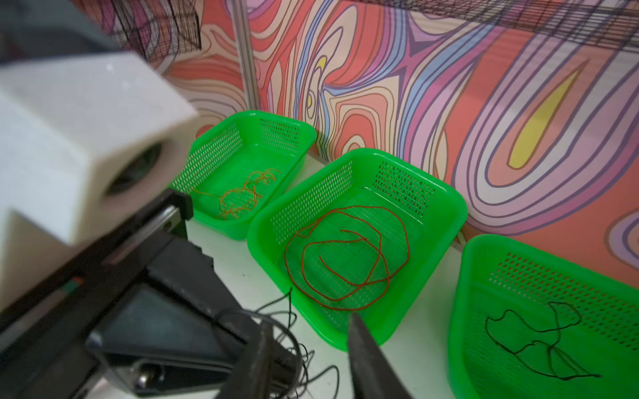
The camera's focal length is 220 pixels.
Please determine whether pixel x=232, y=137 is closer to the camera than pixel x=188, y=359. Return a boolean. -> false
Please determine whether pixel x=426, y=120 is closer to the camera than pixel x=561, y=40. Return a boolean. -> false
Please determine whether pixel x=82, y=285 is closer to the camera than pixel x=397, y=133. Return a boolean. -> true
